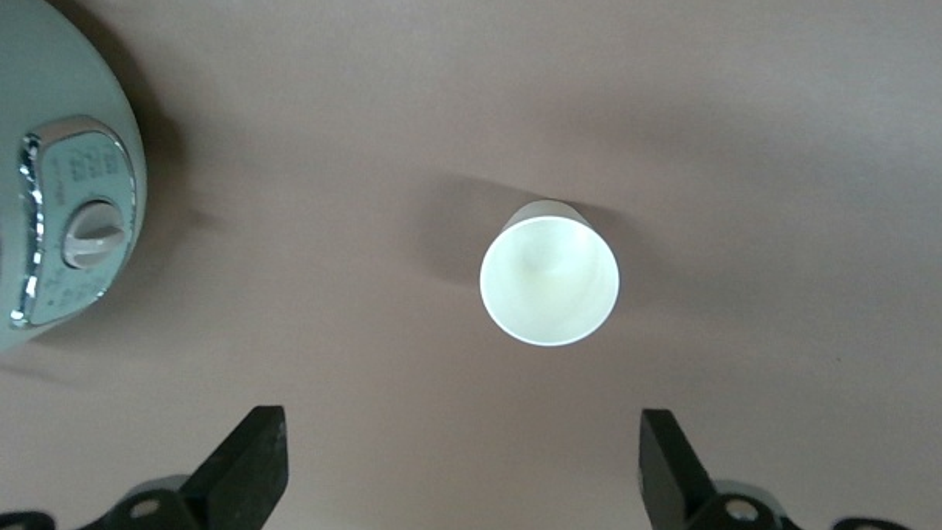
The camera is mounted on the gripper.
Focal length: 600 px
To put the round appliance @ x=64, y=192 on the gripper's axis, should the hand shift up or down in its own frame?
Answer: up
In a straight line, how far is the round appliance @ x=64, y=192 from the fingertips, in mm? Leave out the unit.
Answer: 279
